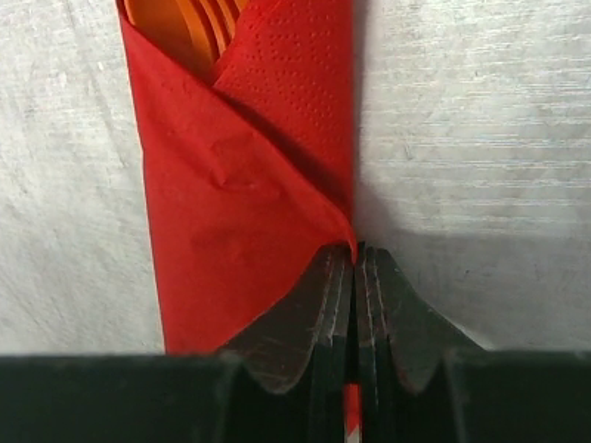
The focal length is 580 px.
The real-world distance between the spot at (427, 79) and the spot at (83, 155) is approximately 15.3 cm.
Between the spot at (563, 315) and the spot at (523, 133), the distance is 4.1 cm.
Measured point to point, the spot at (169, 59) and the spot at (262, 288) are 6.4 cm apart.
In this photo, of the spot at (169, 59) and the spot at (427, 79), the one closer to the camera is the spot at (427, 79).
